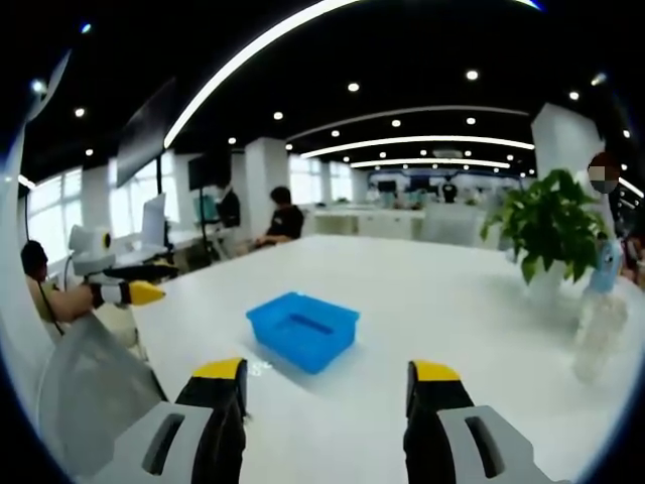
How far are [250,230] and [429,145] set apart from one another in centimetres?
477.4

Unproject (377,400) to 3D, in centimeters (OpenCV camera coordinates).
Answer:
(6.8, 18.6, 22.8)

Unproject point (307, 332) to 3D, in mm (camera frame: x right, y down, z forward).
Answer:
(-33, 140, 385)

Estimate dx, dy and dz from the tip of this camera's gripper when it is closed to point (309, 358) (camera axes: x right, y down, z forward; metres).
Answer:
(-0.026, 0.079, 0.150)

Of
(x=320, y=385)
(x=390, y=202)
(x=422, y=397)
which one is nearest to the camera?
(x=422, y=397)

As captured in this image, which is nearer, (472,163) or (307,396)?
(307,396)

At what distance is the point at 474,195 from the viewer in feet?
13.490

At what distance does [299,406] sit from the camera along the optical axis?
0.226 metres

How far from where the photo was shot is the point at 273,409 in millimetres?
218

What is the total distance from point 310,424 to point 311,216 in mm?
3298

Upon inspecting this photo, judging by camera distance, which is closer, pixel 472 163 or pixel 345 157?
pixel 472 163

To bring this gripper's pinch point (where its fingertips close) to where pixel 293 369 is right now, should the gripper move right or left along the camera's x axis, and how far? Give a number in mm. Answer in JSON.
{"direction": "left", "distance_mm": 53}

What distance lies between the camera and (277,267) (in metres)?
0.793

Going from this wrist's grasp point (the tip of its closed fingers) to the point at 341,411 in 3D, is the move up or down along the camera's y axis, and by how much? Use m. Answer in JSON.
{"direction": "down", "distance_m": 0.130}

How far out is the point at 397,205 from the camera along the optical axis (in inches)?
205.05

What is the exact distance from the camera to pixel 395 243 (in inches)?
42.67

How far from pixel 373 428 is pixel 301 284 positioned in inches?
18.46

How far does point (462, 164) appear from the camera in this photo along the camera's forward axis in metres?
4.141

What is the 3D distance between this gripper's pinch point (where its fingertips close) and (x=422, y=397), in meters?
0.071

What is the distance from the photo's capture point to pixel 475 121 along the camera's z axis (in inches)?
108.01

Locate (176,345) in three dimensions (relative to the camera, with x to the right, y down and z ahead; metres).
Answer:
(-0.297, 0.175, 0.325)

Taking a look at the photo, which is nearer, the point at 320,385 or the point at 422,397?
the point at 422,397

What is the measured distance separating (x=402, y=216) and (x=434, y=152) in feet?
10.832

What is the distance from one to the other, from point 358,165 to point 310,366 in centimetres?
629.8

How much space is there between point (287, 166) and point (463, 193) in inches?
163.19

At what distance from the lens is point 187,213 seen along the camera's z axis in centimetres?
350.2

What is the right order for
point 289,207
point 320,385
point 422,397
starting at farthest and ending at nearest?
point 289,207 > point 320,385 > point 422,397
